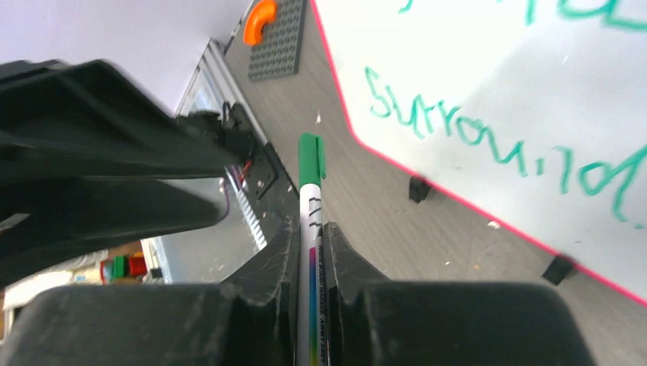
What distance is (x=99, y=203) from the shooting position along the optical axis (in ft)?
0.554

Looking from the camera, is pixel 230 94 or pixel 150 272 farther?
pixel 150 272

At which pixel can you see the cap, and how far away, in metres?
(310, 152), 0.171 metres

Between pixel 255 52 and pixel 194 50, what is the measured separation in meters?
0.222

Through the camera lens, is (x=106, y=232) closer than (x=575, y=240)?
Yes

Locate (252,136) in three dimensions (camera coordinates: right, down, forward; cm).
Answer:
(-12.0, -9.0, 59.0)

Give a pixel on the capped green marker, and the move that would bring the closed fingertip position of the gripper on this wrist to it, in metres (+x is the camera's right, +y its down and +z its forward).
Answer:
(310,200), offset (-0.001, -0.012, -0.002)

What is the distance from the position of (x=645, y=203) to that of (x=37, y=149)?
291 mm

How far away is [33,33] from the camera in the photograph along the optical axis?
0.581 m

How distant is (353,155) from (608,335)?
0.307 metres

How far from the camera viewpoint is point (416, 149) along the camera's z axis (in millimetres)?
319

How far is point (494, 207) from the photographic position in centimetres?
28.7

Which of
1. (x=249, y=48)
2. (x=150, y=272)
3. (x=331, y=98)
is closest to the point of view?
(x=331, y=98)

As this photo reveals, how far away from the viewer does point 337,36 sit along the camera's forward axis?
29.7 cm

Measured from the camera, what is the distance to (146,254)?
932mm

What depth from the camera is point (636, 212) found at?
0.616 ft

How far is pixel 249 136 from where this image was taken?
58.7cm

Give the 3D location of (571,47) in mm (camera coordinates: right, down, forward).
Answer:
(122, -68, 159)

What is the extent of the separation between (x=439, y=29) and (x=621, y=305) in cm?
25.4
